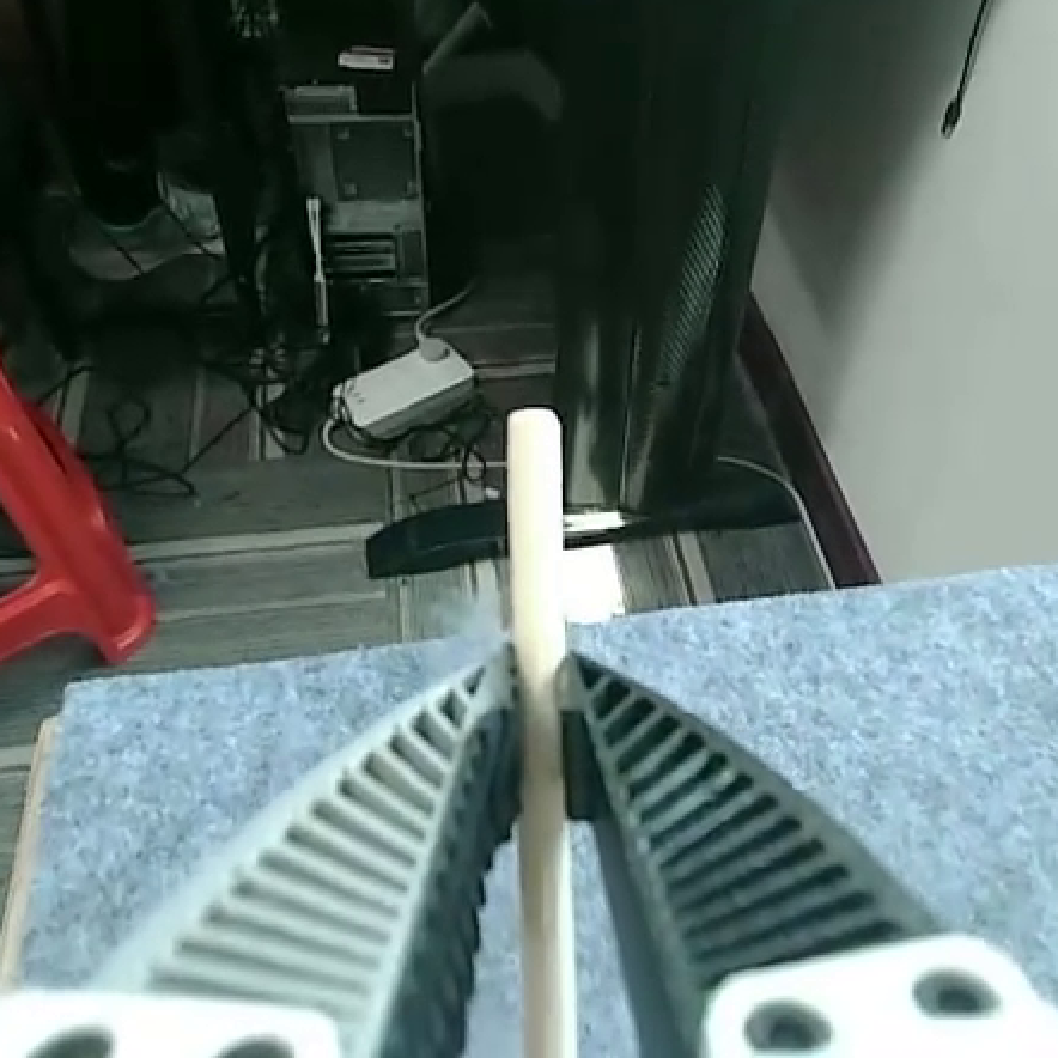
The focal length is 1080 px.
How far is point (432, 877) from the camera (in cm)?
9.2
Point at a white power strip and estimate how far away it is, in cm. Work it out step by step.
Pixel: (403, 393)
Opposite edges: (347, 417), (467, 364)
Size in the image = sqrt((467 - 347)^2 + (417 - 364)^2) = 131 px
Actual size ≈ 15.8 cm
Depth = focal length * actual size / size in the image = 1080 * 15.8 / 131 = 130.3 cm
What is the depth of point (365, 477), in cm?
124.4
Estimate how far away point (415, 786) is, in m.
0.100
